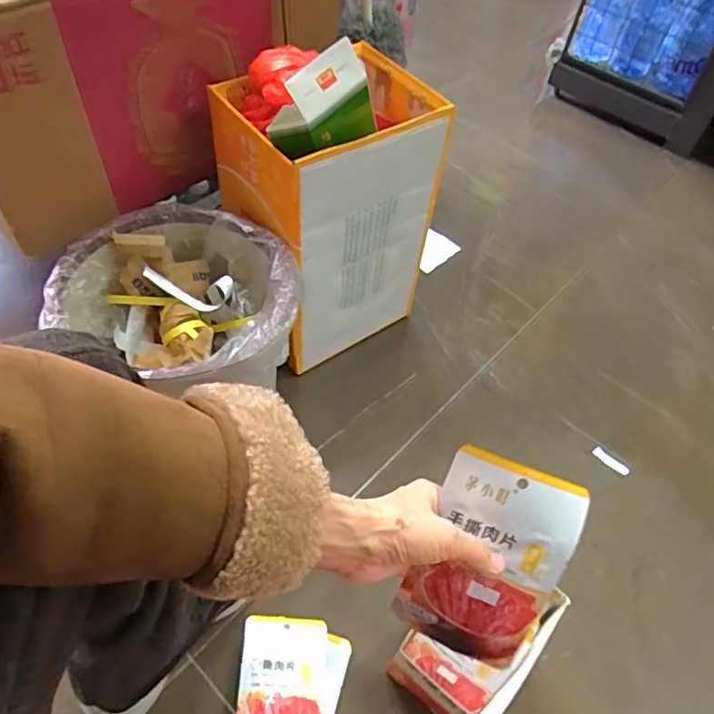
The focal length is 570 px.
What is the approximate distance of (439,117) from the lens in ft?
2.22

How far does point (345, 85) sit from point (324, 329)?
0.37 m

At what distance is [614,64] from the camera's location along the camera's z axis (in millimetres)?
1295

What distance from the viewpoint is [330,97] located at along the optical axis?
60.3 centimetres

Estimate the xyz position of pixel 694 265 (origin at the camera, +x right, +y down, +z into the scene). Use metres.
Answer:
(0.658, -0.180, 1.132)

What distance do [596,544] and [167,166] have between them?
79.7 centimetres

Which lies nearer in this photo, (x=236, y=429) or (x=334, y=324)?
(x=236, y=429)

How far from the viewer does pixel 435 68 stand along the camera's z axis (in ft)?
4.91

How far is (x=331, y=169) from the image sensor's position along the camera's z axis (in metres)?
0.64

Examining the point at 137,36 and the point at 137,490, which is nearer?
the point at 137,490

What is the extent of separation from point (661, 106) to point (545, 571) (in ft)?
4.03

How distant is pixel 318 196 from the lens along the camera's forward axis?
0.66m

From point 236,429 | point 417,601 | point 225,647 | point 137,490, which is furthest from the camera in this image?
point 225,647

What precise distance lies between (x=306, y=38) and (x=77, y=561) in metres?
0.74

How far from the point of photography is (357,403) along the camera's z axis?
3.253 feet

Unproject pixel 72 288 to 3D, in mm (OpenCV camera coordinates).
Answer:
(-331, -80, 658)

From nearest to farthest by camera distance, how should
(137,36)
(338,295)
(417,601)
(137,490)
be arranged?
1. (137,490)
2. (417,601)
3. (137,36)
4. (338,295)

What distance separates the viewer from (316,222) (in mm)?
688

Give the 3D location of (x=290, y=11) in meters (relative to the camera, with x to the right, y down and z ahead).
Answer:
(-0.088, -0.451, 0.735)

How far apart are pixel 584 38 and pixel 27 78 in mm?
1186

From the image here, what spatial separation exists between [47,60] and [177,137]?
0.17 metres

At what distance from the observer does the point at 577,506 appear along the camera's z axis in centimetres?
40.2

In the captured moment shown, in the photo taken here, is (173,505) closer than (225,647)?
Yes
